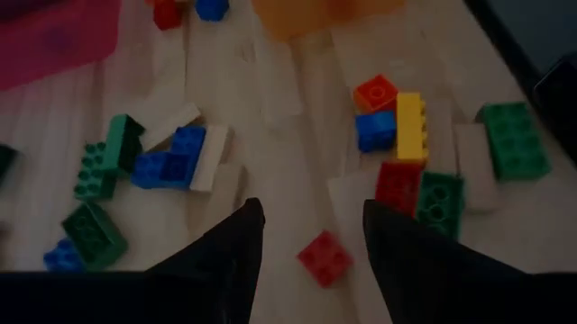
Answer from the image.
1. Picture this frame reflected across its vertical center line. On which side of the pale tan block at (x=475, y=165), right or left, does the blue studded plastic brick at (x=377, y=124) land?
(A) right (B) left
(A)
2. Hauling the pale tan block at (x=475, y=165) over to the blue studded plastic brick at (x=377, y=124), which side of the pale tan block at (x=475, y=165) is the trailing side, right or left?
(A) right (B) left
(A)
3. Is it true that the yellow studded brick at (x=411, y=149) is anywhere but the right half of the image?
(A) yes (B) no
(B)
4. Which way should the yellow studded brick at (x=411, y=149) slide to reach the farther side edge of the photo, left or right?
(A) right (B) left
(B)
